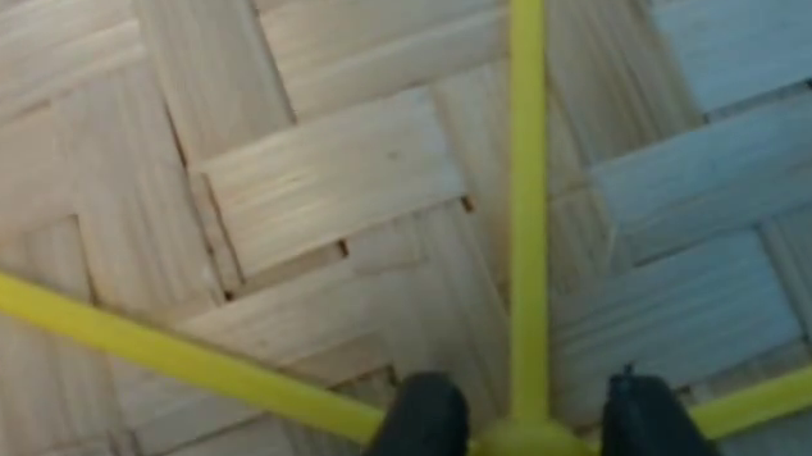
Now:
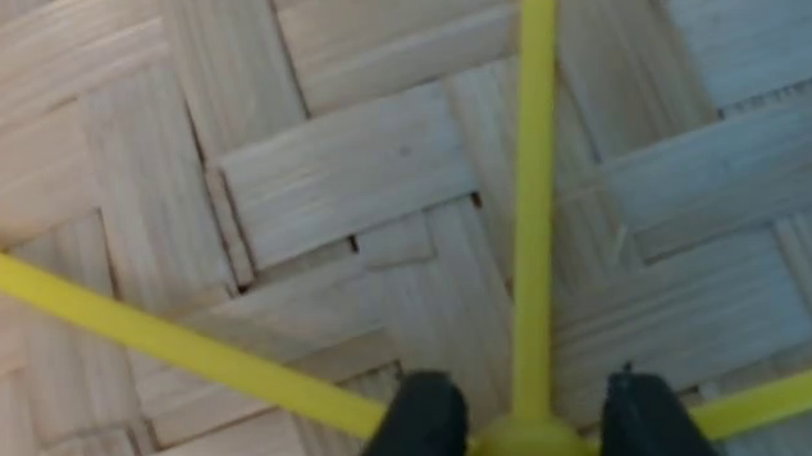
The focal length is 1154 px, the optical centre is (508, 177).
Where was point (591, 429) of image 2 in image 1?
on the gripper
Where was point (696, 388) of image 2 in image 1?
moved
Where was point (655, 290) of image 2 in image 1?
moved
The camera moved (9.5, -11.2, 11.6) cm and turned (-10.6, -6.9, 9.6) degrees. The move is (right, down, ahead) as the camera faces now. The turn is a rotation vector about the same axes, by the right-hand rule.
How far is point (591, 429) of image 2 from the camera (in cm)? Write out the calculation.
Same point in image 1: it moves with the camera, so can't triangulate
Depth by eye ≈ 11.1 cm
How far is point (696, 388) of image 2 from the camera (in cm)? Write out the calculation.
Same point in image 1: it moved, so can't triangulate
Depth by eye ≈ 11.2 cm
